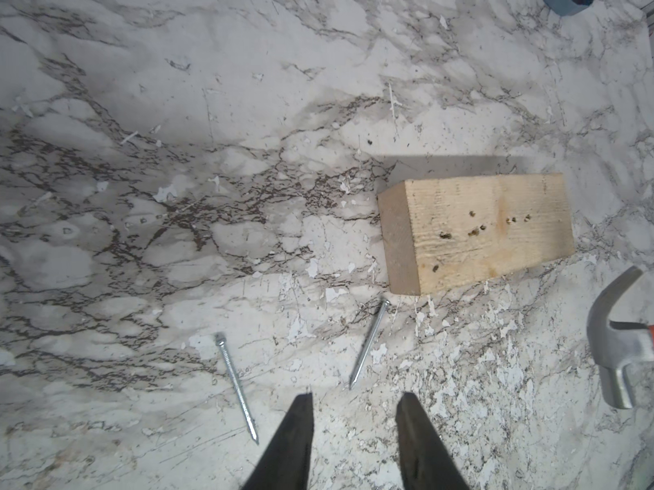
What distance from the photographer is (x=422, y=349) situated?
0.758ft

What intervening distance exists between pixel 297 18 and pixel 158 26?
9.5cm

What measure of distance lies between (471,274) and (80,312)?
0.249 m

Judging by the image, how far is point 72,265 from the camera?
159 mm

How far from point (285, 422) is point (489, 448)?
0.903 feet

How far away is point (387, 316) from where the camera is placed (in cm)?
22.2

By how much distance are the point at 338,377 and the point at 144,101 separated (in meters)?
0.211

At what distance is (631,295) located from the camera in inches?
14.26

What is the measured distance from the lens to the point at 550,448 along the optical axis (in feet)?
0.915

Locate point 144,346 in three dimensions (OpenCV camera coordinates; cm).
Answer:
(-10.4, 5.5, 16.7)

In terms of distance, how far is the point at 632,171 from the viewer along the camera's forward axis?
1.276 ft

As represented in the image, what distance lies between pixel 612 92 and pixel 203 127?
567 millimetres

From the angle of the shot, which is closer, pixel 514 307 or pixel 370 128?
pixel 370 128

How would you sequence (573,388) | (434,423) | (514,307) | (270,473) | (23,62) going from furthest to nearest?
(573,388)
(514,307)
(434,423)
(23,62)
(270,473)

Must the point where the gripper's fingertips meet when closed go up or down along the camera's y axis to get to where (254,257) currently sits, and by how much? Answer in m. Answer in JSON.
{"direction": "up", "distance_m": 0.044}

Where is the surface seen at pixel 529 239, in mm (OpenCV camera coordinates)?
(183, -5, 233)

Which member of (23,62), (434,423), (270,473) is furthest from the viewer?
(434,423)

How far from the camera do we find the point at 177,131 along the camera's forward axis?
0.181m

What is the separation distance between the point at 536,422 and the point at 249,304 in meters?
0.321

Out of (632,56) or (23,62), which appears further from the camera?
(632,56)

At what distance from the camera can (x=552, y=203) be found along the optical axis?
0.250 metres

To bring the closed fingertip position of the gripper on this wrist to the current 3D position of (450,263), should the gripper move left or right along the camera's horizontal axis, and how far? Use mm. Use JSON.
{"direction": "right", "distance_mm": 84}

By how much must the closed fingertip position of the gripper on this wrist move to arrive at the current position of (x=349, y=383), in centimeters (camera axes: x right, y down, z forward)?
(0.9, 4.6, 11.2)

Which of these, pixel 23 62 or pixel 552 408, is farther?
pixel 552 408

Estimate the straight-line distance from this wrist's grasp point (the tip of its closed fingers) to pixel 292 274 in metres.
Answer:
0.113

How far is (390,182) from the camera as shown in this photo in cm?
23.3

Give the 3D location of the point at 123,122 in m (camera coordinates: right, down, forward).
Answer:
(-0.117, -0.067, 0.172)
